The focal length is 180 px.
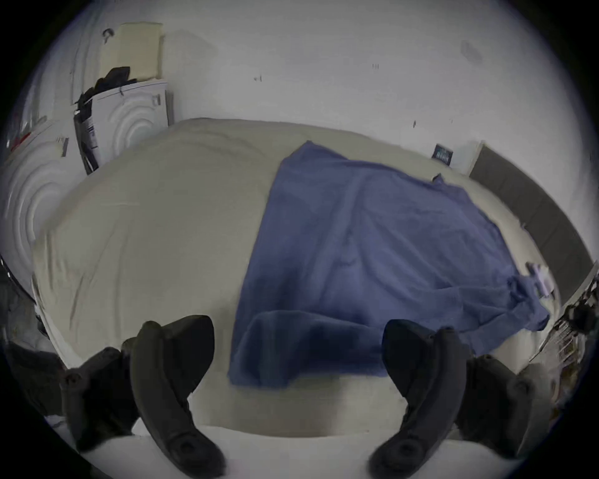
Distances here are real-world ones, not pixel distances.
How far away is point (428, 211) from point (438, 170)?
2.025ft

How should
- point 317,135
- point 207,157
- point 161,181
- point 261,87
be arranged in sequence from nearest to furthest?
1. point 161,181
2. point 207,157
3. point 317,135
4. point 261,87

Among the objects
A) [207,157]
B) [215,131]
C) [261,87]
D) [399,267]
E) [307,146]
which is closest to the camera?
[399,267]

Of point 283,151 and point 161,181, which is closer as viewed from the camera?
point 161,181

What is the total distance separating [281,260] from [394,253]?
144 mm

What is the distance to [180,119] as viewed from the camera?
0.858 metres

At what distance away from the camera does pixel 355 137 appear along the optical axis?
739 mm

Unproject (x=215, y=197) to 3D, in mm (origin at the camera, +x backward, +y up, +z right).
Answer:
(-237, 64, -125)

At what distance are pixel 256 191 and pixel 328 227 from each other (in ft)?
0.402

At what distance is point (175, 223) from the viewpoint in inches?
7.60

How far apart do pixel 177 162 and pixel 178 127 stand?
551 mm

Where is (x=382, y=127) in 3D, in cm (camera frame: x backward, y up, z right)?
(-85.6, 68.5, 50.3)

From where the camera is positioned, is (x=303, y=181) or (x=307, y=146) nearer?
(x=303, y=181)

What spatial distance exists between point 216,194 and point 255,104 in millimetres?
944

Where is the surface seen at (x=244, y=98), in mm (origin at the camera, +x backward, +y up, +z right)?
(-795, 844, -326)

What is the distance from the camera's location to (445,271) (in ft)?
0.652

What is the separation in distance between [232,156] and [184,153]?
151 mm

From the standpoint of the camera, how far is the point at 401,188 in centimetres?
33.0

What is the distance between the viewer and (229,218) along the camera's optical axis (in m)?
0.211

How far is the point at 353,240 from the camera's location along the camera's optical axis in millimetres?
215

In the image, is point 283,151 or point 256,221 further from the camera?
point 283,151

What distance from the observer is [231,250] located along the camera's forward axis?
0.178 meters

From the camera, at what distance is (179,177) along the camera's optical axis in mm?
272
